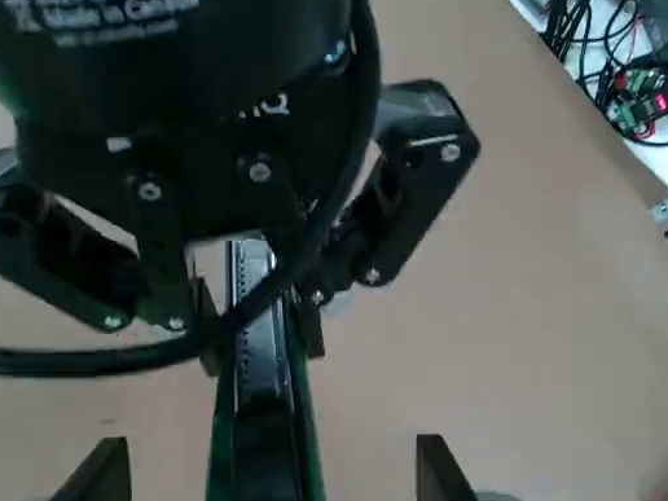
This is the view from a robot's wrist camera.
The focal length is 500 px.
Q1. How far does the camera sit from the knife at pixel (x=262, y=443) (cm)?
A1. 13 cm.

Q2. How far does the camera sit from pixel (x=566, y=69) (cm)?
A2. 65 cm.

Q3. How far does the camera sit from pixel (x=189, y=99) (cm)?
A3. 10 cm.

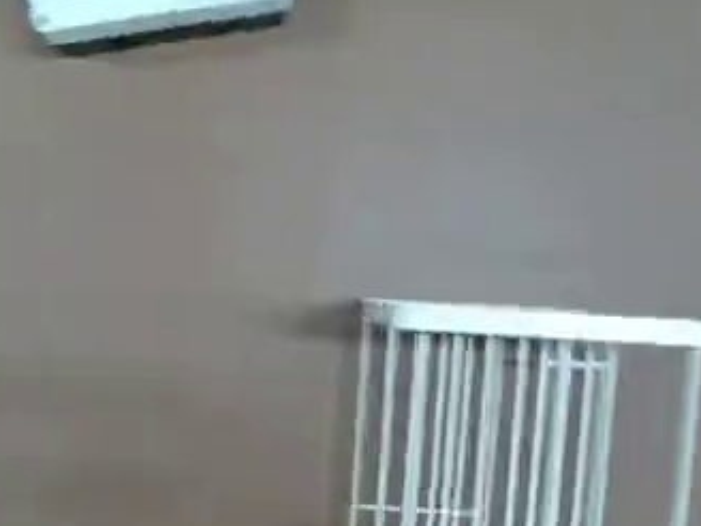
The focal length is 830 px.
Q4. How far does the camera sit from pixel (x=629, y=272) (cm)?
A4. 64 cm.

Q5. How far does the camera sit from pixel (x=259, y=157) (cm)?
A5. 62 cm.

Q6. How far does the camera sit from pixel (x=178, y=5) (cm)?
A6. 56 cm.

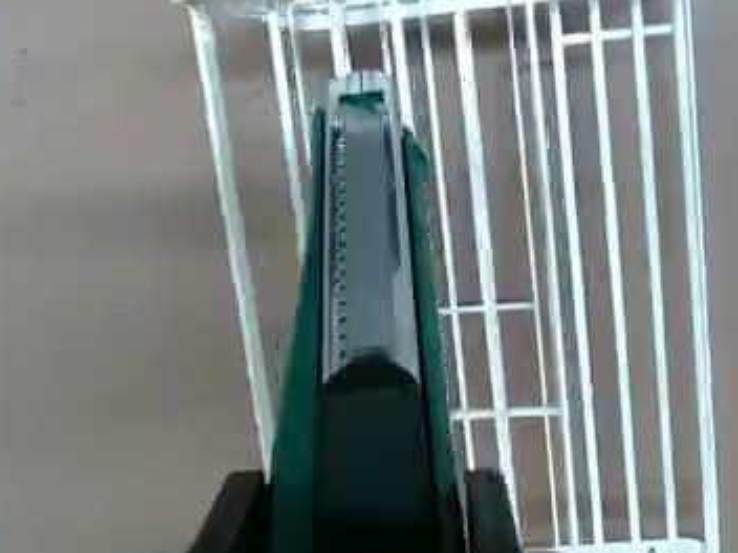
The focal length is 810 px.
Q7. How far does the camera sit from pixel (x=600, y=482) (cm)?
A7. 43 cm.

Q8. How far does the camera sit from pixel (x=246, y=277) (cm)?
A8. 26 cm.

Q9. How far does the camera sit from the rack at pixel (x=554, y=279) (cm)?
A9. 40 cm.

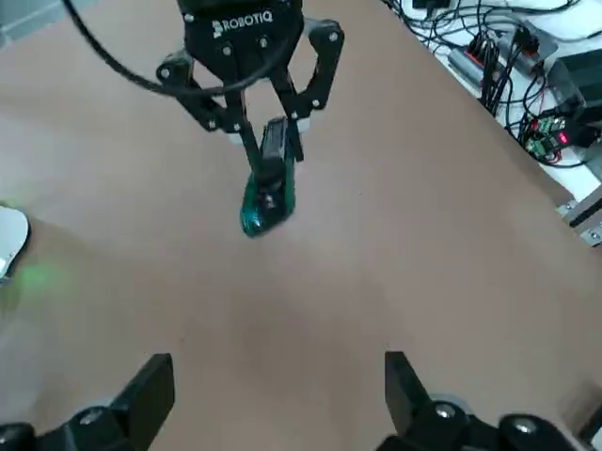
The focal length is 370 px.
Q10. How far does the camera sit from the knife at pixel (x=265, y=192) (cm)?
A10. 27 cm.

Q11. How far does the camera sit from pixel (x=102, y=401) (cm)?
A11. 60 cm.

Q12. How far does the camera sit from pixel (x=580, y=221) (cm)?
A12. 56 cm.

